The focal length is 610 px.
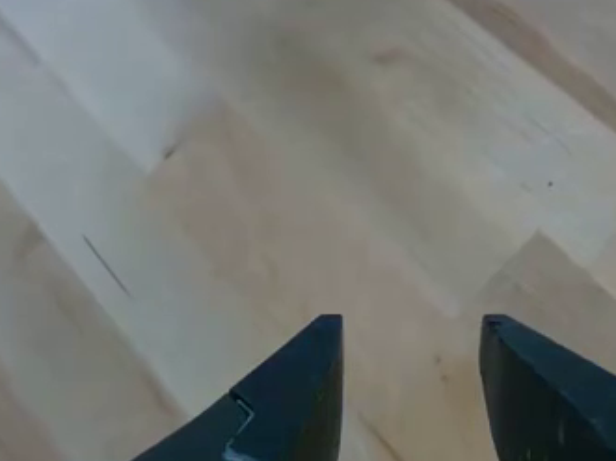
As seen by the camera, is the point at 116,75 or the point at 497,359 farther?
the point at 116,75

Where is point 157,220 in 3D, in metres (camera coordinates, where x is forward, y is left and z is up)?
(0.244, 0.058, 0.004)

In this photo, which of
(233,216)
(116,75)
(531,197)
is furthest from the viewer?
(116,75)

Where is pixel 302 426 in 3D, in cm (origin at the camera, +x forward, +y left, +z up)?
(6.7, 0.1, -2.2)

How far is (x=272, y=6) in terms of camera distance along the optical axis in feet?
0.830

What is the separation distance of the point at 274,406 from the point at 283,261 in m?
0.155

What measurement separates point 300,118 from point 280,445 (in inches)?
7.39

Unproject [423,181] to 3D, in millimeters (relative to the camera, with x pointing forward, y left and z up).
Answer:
(219, -42, 18)

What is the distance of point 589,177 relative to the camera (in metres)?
0.203

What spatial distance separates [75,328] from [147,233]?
0.046 meters

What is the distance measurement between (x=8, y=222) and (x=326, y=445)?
222 mm

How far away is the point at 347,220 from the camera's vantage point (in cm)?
22.3

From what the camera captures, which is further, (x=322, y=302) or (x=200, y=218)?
(x=200, y=218)

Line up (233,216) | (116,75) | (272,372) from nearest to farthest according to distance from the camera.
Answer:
(272,372) → (233,216) → (116,75)

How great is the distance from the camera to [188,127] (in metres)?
0.250

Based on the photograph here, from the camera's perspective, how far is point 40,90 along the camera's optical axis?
27.4 cm

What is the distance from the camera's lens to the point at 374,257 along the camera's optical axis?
0.713ft

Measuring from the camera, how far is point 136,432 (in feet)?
0.743

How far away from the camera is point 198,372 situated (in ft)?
0.739

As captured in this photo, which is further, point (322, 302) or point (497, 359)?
point (322, 302)

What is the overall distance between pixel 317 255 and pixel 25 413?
0.421 feet

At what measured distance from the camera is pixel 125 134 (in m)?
0.257

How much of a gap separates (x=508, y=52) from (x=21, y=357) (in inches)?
8.70
